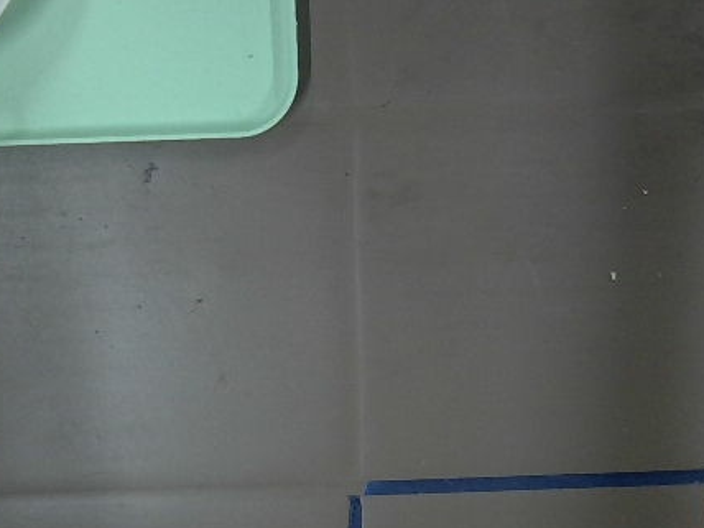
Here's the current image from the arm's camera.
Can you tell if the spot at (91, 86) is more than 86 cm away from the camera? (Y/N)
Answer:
N
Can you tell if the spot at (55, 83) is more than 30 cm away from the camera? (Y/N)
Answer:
Y
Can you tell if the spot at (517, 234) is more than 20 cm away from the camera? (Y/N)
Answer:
Y
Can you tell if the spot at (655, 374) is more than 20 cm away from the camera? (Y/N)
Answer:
Y
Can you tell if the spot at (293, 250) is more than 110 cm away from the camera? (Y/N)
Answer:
N
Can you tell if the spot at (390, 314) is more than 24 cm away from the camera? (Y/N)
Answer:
Y
